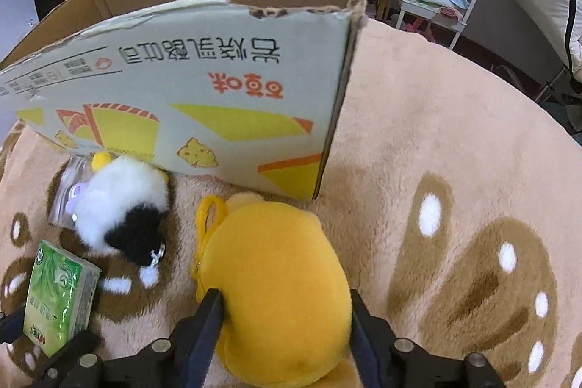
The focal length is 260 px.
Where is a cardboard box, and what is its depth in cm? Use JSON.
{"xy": [160, 64], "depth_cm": 6.7}
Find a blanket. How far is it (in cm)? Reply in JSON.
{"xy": [473, 227], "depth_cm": 14.8}
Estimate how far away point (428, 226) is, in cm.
14.9
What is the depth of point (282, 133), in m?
0.094
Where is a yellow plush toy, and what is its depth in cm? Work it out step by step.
Pixel: (268, 255)
Opposite edges: (224, 305), (349, 293)
Apparent size = sqrt((349 - 224)**2 + (305 - 293)**2) = 126 px
Real size ~ 5.1 cm
Distance from the camera = focal length * real size / apparent size = 260 * 5.1 / 126 = 10.5 cm
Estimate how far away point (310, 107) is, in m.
0.077
